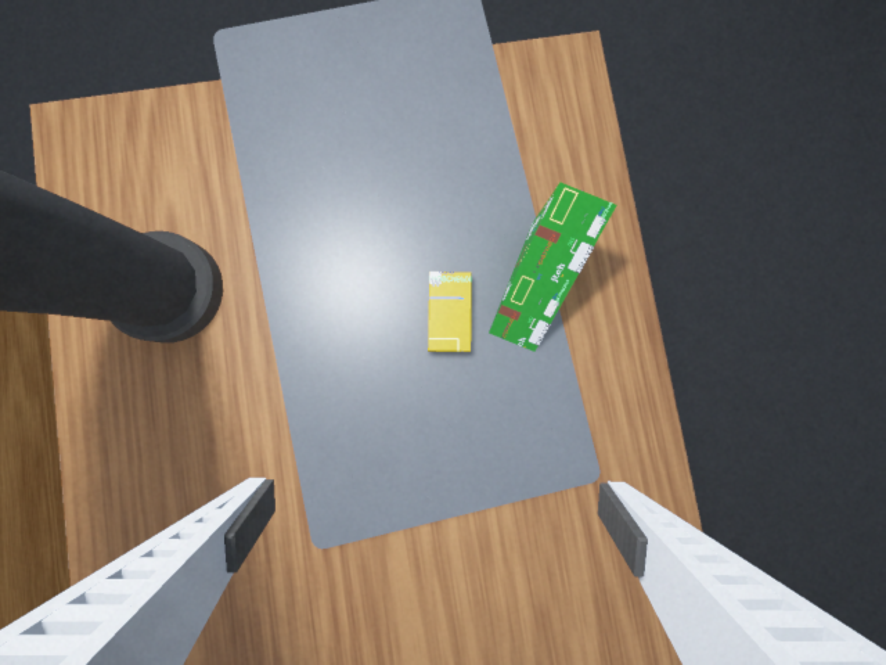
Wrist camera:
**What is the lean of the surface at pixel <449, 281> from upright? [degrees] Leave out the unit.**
90

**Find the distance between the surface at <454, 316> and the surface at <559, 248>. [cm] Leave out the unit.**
10

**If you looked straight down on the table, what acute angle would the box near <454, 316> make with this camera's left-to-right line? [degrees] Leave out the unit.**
89

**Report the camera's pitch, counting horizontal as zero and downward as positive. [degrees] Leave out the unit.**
84

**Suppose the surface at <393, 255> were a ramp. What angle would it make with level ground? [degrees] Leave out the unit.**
0

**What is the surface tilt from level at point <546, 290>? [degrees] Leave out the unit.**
40

